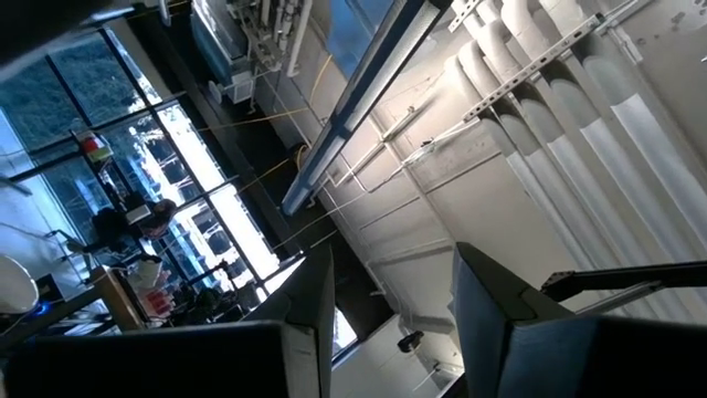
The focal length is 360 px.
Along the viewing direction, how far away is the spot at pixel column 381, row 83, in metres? It's roughly 1.803 m from the lens.
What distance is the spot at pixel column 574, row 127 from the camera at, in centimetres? Close to 147.9 cm.
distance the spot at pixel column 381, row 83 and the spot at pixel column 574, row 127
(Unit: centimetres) ~89.4 cm
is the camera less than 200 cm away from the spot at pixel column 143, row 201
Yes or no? no
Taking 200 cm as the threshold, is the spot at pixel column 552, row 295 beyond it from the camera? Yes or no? no
